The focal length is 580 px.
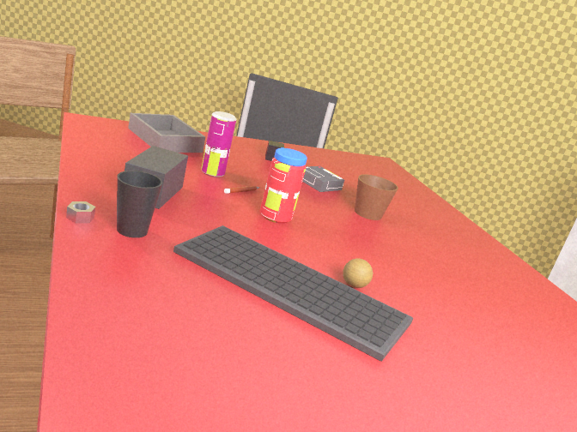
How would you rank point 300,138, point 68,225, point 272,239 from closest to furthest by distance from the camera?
point 68,225 < point 272,239 < point 300,138

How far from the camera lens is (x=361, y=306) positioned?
856 millimetres

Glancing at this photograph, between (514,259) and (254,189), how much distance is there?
56.9 centimetres

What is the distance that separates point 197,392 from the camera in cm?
63.0

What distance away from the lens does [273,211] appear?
1091 mm

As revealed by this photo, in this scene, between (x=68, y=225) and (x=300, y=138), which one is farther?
(x=300, y=138)

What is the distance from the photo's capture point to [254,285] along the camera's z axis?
2.759ft

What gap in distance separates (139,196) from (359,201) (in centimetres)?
52.6

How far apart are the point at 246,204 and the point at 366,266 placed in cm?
32.8

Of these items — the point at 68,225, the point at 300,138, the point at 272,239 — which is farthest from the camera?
the point at 300,138

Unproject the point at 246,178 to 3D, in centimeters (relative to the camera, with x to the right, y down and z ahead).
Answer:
(-9.3, -8.4, 129.2)

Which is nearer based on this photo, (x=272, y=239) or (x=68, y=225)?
(x=68, y=225)

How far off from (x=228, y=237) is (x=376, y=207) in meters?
0.396

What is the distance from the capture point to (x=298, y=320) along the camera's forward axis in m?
0.812

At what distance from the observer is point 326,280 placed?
35.83 inches

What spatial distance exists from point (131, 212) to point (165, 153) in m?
0.242

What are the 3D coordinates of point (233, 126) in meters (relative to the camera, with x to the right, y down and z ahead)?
(-0.117, -0.189, 1.216)

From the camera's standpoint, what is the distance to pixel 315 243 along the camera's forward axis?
3.482 feet

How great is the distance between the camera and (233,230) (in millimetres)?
1029

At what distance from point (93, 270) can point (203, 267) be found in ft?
0.535

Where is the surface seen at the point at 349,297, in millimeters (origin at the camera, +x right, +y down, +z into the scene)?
(91, 122, 873)

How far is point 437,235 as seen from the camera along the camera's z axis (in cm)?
125.5

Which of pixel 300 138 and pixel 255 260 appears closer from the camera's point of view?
pixel 255 260
